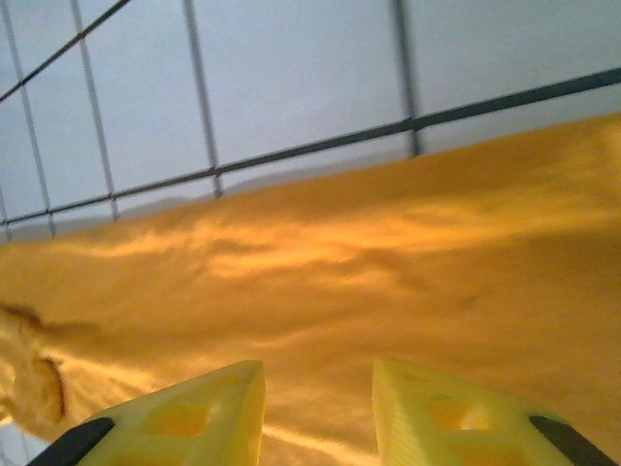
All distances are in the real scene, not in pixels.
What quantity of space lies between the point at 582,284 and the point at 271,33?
0.14 metres

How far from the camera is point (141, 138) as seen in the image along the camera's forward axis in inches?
8.49

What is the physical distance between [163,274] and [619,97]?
0.696 feet

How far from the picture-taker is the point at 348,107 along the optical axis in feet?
0.46

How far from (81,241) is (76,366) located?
0.11 m

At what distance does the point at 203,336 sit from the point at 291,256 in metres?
0.08

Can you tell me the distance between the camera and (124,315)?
0.25 metres

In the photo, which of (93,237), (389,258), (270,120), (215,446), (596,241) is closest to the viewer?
(215,446)

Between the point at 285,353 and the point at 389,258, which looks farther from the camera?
the point at 285,353

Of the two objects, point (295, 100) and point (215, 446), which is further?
point (295, 100)

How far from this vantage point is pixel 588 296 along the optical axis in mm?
105

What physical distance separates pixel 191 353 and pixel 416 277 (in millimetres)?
142

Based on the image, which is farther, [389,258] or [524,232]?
[389,258]

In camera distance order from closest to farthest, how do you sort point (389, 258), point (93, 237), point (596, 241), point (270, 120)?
1. point (596, 241)
2. point (389, 258)
3. point (270, 120)
4. point (93, 237)

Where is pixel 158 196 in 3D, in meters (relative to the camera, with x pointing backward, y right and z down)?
(-0.215, -0.085, -0.023)

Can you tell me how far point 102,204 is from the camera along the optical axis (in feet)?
0.83

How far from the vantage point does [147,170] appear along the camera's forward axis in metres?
0.22

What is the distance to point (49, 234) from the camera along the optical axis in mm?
308

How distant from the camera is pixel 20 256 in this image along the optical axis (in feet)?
1.11

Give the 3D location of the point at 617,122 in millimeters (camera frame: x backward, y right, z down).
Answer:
(-94, 76, -28)

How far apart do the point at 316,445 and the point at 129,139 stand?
7.57 inches

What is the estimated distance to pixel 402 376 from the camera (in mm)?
83

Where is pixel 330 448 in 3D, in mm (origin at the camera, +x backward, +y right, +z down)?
(-165, 9, 91)
